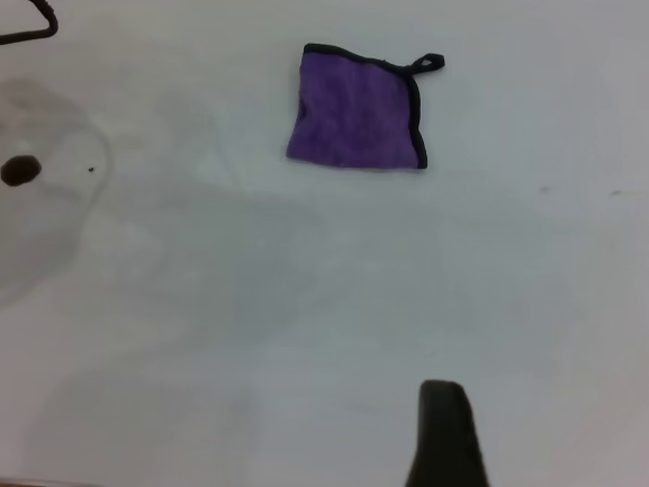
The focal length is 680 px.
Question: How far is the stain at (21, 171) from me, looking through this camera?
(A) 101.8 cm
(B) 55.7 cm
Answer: B

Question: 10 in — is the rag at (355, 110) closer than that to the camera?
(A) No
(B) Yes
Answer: A

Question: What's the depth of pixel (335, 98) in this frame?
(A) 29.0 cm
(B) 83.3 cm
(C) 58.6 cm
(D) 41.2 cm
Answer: C

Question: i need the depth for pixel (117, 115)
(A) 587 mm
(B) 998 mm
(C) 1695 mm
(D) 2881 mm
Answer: A

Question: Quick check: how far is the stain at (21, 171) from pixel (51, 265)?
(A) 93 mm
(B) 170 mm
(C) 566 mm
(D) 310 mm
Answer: A

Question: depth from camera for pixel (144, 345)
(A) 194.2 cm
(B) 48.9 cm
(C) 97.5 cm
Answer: B

